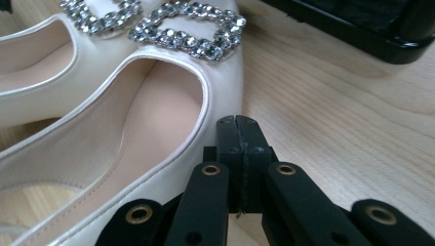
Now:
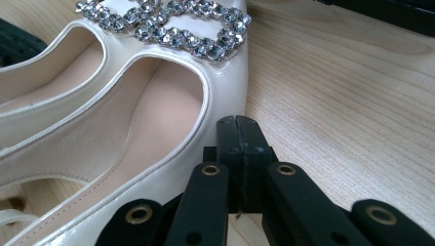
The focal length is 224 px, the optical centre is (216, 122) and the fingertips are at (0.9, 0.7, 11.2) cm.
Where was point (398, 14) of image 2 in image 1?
[359, 39]
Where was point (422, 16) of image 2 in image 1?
[380, 43]
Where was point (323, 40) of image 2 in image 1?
[291, 56]
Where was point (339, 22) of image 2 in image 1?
[307, 39]
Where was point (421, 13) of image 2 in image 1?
[377, 40]
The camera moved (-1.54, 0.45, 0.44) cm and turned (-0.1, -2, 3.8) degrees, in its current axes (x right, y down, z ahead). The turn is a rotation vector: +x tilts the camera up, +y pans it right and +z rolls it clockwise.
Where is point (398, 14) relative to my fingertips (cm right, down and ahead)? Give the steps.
Same point in image 1: (359, 39)
Lens distortion: small
Corrected for the turn = (359, 39) rotated by (0.1, 2, -3.8) degrees = (364, 27)
Disparity in x = 364 - 398 = -34 px
Pixels from centre = 364 - 216 = 148 px
Depth = (focal length * move right - pixels from centre * move ahead) / disparity = (224 * (-1.54) - 148 * 0.44) / (-34) = (-344.96 - 65.12) / (-34) = -410.08 / (-34) = 12.1 cm
Right of the camera = (x - centre x) * depth / focal length = (398 - 216) * 12.1 / 224 = 9.8 cm
Down from the camera = (y - centre y) * depth / focal length = (14 - 122) * 12.1 / 224 = -5.8 cm
From the fingertips = (right, down, depth) - fingertips = (9.8, -5.8, 12.1) - (0.9, 0.7, 11.2) = (8.9, -6.5, 0.9) cm
Between the fingers? no
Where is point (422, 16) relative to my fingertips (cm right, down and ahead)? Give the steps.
Same point in image 1: (380, 43)
Lens distortion: small
Corrected for the turn = (380, 43) rotated by (0.1, 2, -3.8) degrees = (387, 29)
Disparity in x = 387 - 422 = -35 px
Pixels from centre = 387 - 216 = 171 px
Depth = (focal length * move right - pixels from centre * move ahead) / disparity = (224 * (-1.54) - 171 * 0.44) / (-35) = (-344.96 - 75.24) / (-35) = -420.2 / (-35) = 12.0 cm
Right of the camera = (x - centre x) * depth / focal length = (422 - 216) * 12.0 / 224 = 11.0 cm
Down from the camera = (y - centre y) * depth / focal length = (16 - 122) * 12.0 / 224 = -5.7 cm
From the fingertips = (right, down, depth) - fingertips = (11.0, -5.7, 12.0) - (0.9, 0.7, 11.2) = (10.1, -6.4, 0.8) cm
Between the fingers? no
